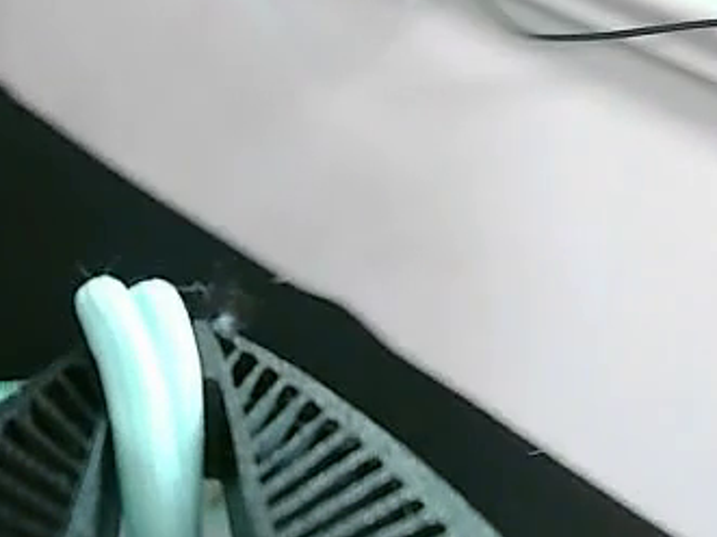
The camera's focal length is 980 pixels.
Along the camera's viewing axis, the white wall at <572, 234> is 465 mm out.
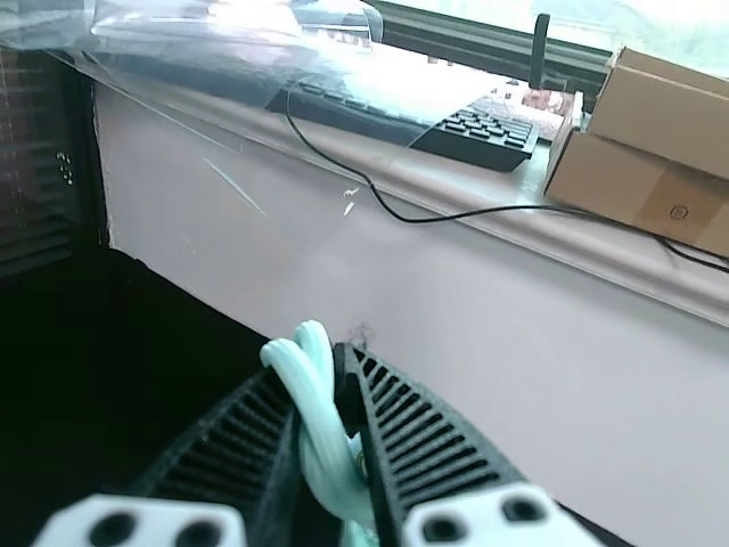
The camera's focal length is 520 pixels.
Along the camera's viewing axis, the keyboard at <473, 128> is 414 mm out.
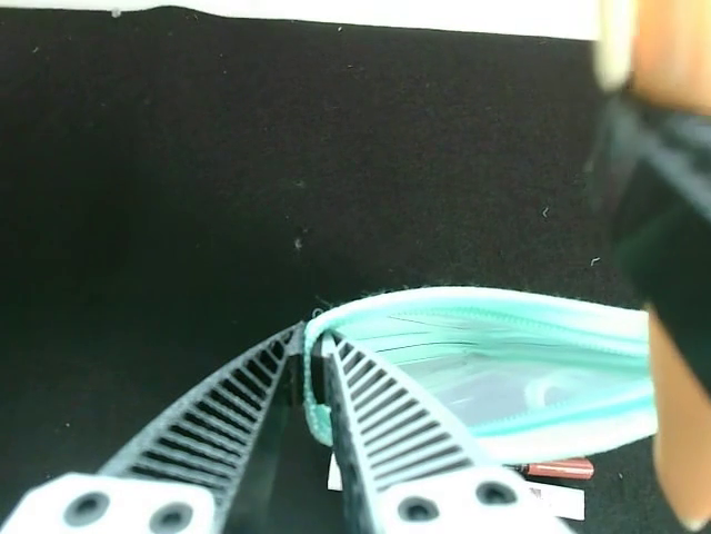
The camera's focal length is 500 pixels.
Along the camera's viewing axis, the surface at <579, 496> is 293 mm out.
